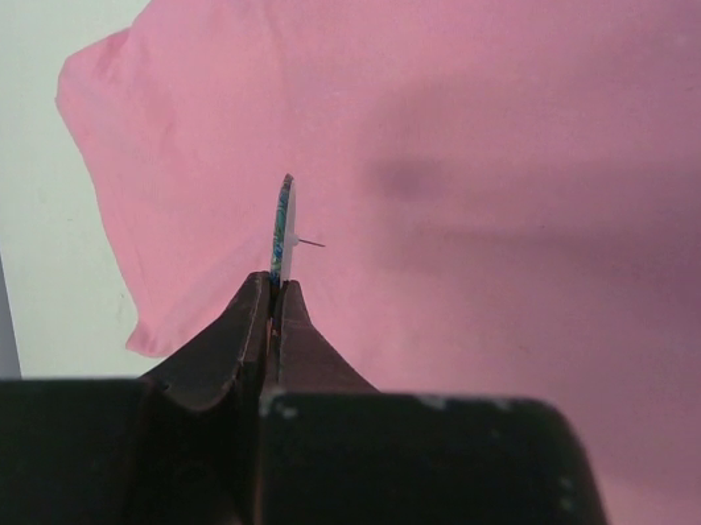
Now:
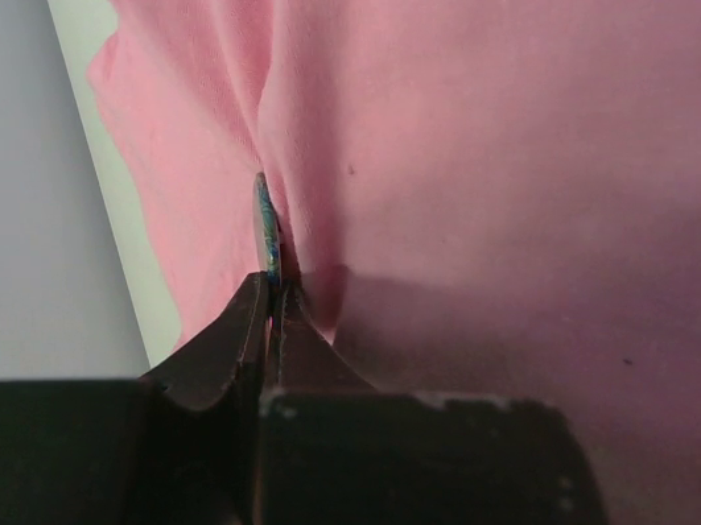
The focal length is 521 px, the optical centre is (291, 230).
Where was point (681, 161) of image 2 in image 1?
out of view
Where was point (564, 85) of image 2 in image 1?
out of view
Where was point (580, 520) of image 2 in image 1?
on the gripper
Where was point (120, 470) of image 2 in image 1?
on the gripper
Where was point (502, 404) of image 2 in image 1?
on the gripper
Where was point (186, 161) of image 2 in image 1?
hidden
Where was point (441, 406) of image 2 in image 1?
on the gripper
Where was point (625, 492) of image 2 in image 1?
out of view
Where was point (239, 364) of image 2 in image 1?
on the gripper
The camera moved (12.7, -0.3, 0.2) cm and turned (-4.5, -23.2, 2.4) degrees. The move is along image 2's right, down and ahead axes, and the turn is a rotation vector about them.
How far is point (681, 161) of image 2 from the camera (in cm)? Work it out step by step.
Same point in image 1: out of view, so can't triangulate
Depth by eye ≈ 6.2 cm
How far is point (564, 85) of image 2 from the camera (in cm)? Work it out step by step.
Same point in image 1: out of view, so can't triangulate
Depth by eye ≈ 7.1 cm
